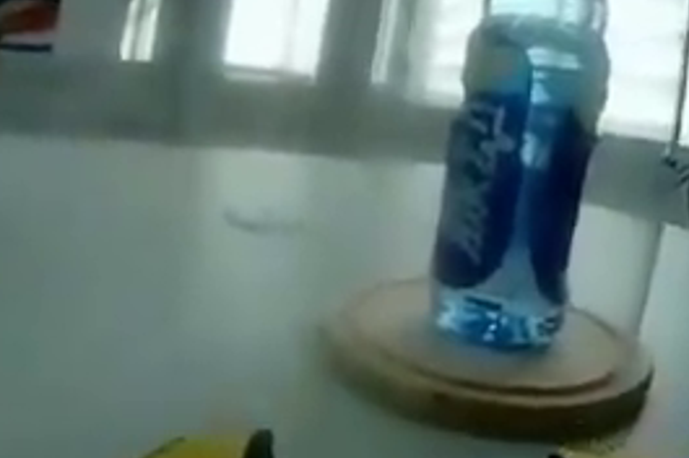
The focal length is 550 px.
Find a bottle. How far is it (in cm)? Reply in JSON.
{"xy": [536, 58], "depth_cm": 22.8}
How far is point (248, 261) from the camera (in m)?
0.380
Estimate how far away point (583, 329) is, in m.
0.299
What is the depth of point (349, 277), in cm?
38.4
